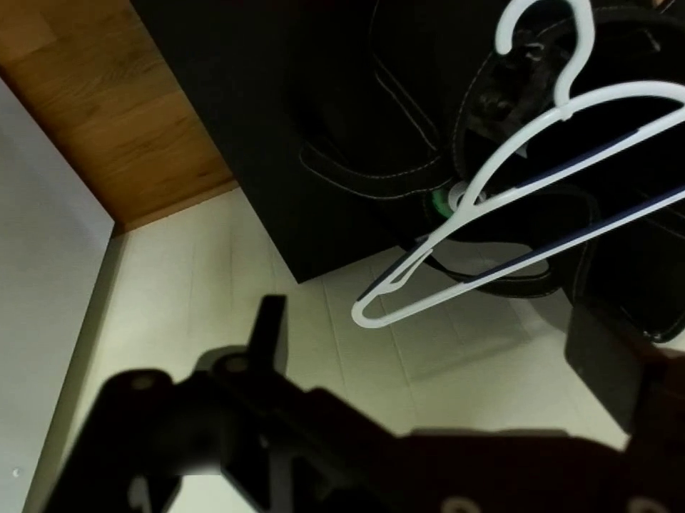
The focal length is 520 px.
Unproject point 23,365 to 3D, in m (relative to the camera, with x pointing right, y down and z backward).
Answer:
(-0.470, 0.161, -0.756)

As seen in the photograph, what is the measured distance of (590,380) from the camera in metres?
0.150

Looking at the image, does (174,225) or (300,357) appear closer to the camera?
(300,357)

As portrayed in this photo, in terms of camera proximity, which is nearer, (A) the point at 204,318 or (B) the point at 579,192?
(B) the point at 579,192

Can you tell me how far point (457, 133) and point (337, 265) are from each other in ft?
1.581

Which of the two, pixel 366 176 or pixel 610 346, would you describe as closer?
pixel 610 346

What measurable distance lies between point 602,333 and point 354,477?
9.4 centimetres

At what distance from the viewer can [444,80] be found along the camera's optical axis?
0.387 m

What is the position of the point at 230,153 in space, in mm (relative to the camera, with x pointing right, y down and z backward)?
(-147, -136, -684)

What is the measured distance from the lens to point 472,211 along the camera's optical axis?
1.340ft

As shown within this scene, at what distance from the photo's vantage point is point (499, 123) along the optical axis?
2.042 feet

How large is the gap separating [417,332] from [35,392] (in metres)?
0.566

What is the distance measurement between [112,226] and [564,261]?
0.957 m

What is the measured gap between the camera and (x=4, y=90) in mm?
931

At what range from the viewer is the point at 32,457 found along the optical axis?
713mm

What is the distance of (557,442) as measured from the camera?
0.096 metres

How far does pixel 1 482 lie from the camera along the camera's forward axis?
0.653 meters

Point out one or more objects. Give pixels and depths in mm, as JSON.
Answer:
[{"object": "hook", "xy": [585, 35], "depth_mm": 330}]
